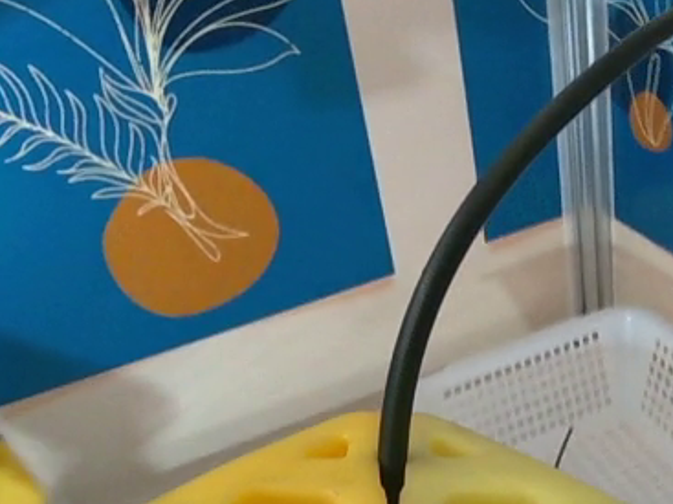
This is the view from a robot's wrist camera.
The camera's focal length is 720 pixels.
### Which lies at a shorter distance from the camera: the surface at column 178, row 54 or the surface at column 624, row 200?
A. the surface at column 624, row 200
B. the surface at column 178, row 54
B.

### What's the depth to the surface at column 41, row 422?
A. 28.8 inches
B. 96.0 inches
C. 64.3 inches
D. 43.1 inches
A.

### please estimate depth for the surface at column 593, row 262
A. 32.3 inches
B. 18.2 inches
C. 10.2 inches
A.

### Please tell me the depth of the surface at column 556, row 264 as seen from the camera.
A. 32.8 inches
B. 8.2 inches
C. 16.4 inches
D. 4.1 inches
A.

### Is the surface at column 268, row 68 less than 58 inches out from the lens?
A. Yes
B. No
A.

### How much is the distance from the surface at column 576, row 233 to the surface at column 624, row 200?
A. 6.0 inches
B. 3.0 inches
B.

